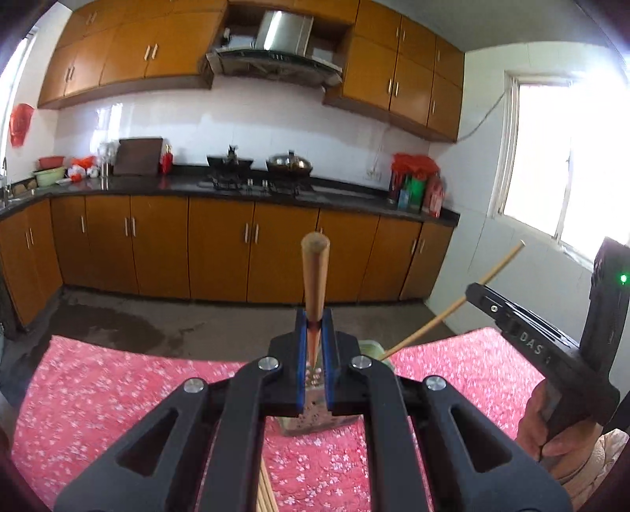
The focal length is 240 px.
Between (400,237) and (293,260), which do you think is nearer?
(293,260)

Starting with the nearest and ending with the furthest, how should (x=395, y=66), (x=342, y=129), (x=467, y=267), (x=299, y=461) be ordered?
1. (x=299, y=461)
2. (x=395, y=66)
3. (x=467, y=267)
4. (x=342, y=129)

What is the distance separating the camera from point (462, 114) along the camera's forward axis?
149.3 cm

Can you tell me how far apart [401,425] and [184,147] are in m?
1.91

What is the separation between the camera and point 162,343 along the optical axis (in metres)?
1.05

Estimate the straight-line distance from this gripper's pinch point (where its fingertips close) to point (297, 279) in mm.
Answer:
1387

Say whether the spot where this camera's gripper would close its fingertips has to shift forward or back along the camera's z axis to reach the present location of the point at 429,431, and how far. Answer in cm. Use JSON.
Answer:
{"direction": "back", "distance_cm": 7.8}

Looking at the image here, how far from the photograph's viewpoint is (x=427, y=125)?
149.4cm

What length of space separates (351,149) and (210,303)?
1558 mm

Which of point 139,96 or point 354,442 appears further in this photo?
point 139,96

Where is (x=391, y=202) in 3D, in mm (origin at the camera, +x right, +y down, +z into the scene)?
(635, -444, 1873)

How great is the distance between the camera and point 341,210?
1.39m

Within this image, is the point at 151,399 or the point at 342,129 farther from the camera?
the point at 342,129

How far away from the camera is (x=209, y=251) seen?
4.214 ft

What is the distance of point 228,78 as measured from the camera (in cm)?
133.2

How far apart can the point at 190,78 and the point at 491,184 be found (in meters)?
2.14

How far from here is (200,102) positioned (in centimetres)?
135.8

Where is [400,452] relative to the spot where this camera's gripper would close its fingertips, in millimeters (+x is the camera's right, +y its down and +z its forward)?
(21, 13, -89)

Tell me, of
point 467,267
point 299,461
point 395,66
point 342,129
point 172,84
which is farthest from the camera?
point 342,129

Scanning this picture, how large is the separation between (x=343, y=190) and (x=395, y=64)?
3.686ft

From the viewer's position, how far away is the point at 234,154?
122.6cm

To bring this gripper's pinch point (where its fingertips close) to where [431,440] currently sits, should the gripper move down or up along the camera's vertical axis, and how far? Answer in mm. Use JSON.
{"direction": "down", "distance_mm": 19}

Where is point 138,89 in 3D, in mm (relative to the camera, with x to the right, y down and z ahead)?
(-1282, -1218, 1082)

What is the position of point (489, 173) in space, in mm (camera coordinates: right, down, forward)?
(1279, -605, 1343)

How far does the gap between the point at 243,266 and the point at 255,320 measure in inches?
13.68

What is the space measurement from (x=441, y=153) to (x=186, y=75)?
207.5 centimetres

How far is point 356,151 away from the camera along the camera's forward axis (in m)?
1.81
